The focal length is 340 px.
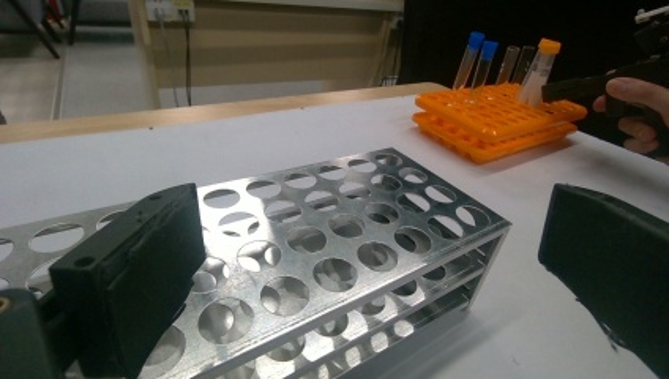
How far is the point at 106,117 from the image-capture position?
0.448 meters

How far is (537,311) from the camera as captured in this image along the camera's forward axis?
236 millimetres

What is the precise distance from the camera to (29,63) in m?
2.525

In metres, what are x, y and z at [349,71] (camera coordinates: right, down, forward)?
(0.084, -0.641, 1.867)

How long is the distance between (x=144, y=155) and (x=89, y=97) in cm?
228.0

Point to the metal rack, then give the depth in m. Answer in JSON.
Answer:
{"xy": [340, 243], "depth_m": 0.159}

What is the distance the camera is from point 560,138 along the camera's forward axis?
490mm

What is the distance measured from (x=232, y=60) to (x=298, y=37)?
13.20 inches

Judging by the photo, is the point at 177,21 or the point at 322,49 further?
the point at 322,49

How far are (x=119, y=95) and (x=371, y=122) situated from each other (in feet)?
7.451

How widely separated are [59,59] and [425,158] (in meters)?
3.353

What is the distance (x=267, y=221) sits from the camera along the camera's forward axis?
167 mm

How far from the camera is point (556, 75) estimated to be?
108.5 cm

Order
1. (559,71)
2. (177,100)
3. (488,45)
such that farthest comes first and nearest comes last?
(177,100), (559,71), (488,45)

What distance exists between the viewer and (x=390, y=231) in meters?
0.171

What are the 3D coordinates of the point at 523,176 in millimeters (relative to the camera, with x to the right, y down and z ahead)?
(223, -16, 402)

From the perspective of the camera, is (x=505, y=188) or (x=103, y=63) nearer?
(x=505, y=188)

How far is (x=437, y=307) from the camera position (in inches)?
8.17
